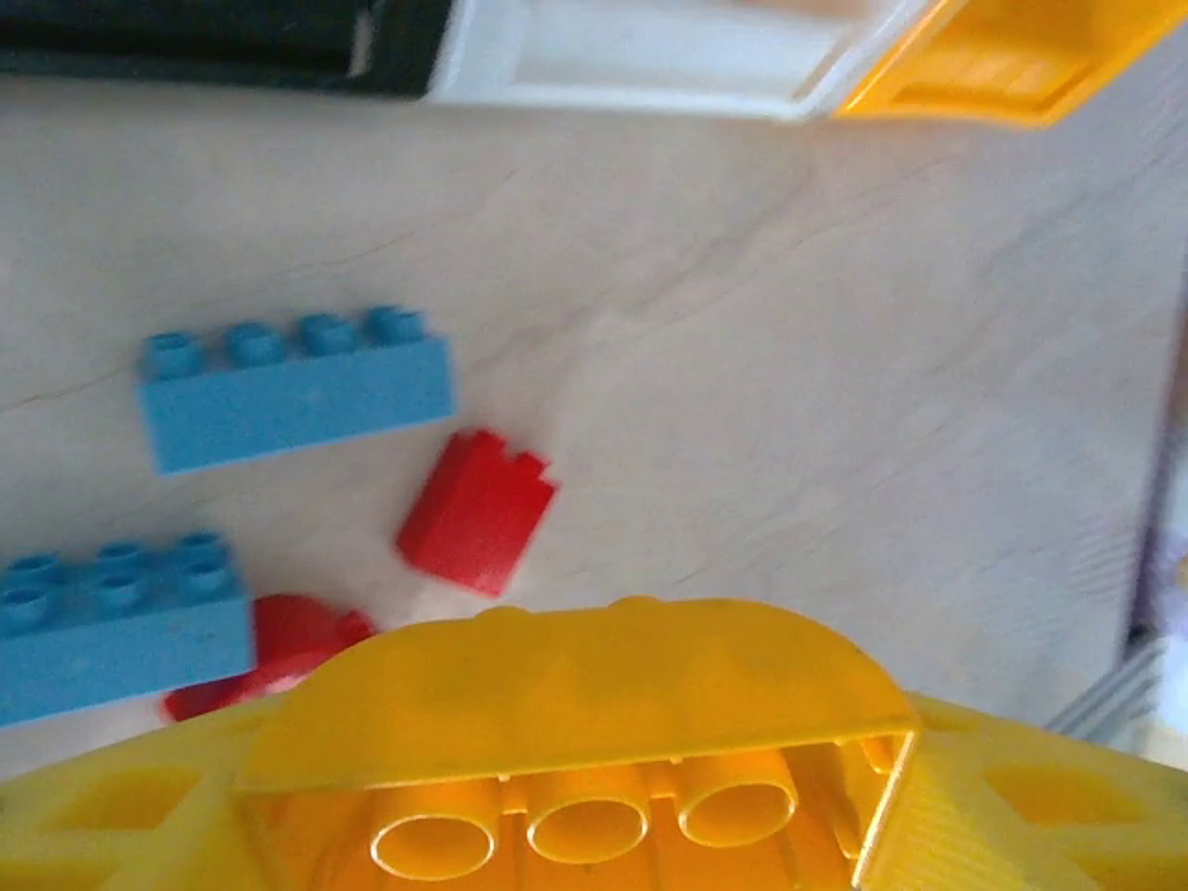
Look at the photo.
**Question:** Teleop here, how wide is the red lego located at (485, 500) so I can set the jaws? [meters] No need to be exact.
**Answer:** A gripper closing on the red lego located at (485, 500) needs an opening of about 0.03 meters.

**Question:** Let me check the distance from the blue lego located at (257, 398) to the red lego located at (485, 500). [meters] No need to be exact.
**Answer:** The Euclidean distance from the blue lego located at (257, 398) to the red lego located at (485, 500) measures 0.07 meters.

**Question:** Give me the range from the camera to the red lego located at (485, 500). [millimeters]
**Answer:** The distance between the lens and the red lego located at (485, 500) is 203 millimeters.

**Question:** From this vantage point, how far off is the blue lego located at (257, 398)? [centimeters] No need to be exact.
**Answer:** The camera is separated from the blue lego located at (257, 398) by 15 centimeters.

